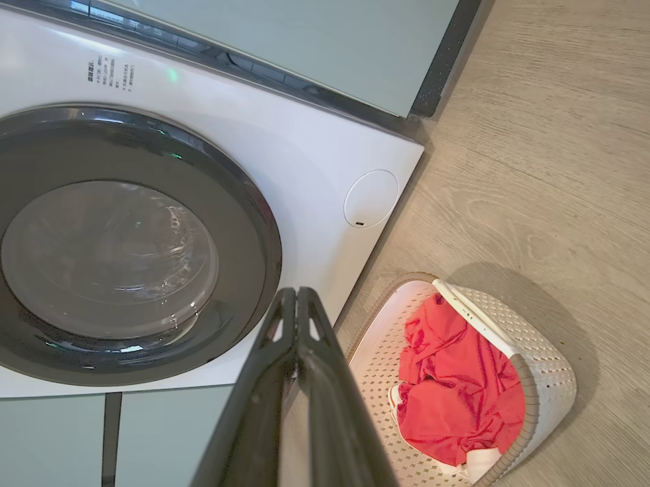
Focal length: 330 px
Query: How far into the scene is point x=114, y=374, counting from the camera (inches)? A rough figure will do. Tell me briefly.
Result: Roughly 21 in from the viewpoint.
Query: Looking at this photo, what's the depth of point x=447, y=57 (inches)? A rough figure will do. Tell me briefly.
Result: Roughly 21 in.
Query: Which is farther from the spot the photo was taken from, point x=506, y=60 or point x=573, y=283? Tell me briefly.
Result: point x=506, y=60
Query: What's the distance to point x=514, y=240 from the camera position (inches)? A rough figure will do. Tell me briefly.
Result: About 19 in from the camera.
